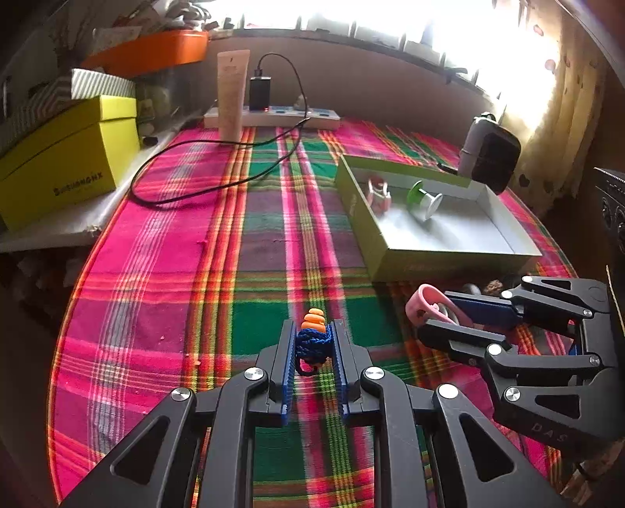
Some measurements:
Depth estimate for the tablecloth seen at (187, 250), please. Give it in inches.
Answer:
about 6.9 in
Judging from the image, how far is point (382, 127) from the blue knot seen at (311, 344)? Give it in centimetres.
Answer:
about 55.8 cm
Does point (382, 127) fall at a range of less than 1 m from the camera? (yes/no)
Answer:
yes
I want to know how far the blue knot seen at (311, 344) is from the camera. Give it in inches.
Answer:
about 4.2 in
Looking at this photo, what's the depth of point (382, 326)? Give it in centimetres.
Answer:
about 15.6 cm
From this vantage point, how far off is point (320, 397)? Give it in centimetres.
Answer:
about 12.2 cm
